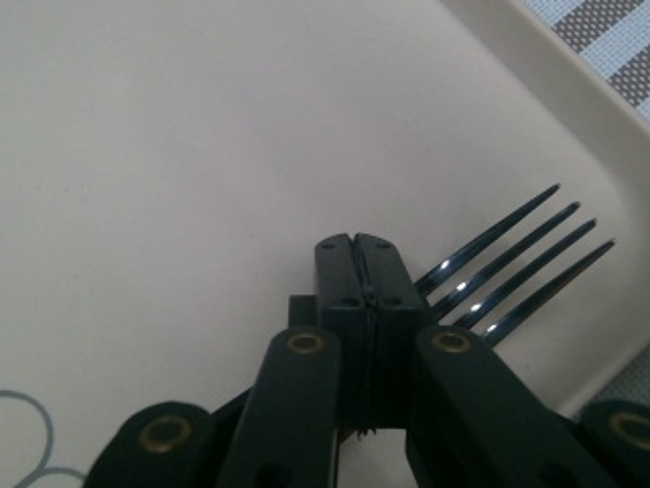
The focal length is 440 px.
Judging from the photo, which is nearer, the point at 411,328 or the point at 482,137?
the point at 411,328

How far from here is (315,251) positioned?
0.320 feet

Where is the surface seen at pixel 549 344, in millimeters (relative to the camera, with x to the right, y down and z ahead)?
(57, 26, 113)

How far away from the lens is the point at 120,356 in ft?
0.364

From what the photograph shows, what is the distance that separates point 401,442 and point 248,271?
0.055m

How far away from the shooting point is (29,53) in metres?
0.130

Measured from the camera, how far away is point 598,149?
0.393 feet

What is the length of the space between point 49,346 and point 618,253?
149mm

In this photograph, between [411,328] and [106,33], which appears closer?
[411,328]

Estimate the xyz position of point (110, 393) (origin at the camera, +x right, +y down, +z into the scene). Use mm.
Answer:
(-54, 38, 109)

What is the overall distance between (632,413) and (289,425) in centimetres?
4.5

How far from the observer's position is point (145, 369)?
0.363 ft

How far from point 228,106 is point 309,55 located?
1.13 inches

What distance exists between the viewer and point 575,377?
0.361 ft

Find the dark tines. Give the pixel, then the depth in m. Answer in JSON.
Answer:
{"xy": [514, 281], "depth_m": 0.115}

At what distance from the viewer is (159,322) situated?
11.3cm

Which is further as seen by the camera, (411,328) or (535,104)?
(535,104)

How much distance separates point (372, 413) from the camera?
0.079 metres
